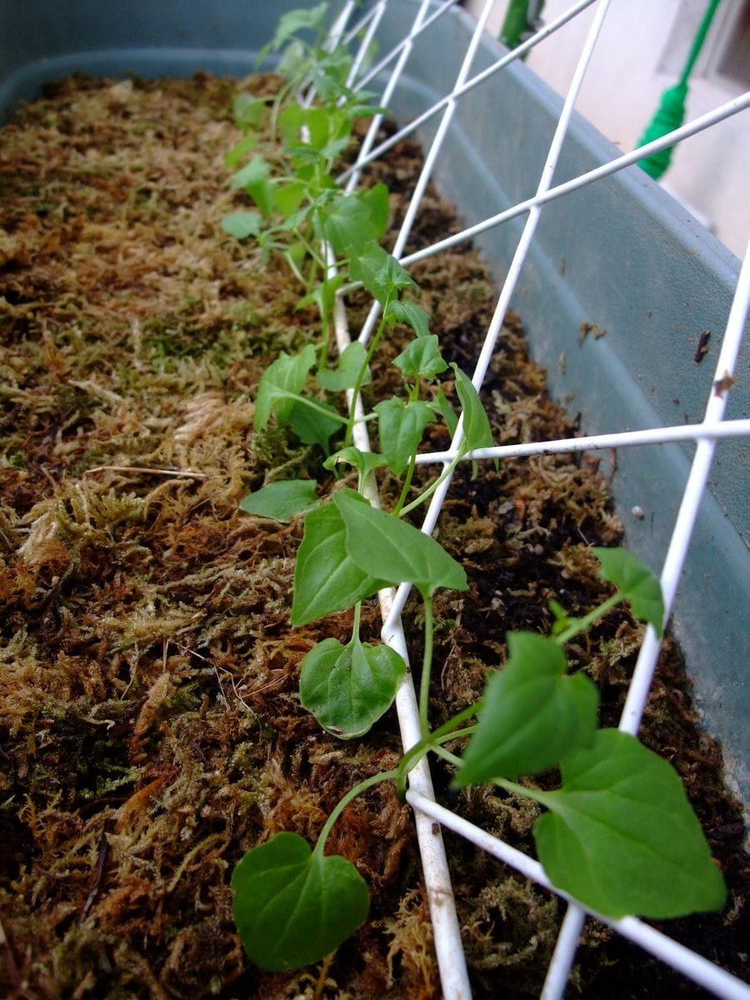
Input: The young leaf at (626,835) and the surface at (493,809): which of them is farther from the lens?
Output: the surface at (493,809)
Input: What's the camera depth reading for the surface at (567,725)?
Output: approximately 204 mm
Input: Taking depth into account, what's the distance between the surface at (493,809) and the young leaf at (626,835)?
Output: approximately 78 mm
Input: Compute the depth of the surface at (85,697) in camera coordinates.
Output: approximately 301 mm
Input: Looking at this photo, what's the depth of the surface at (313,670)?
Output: approximately 292 mm
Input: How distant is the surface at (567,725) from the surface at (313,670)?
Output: approximately 106 mm
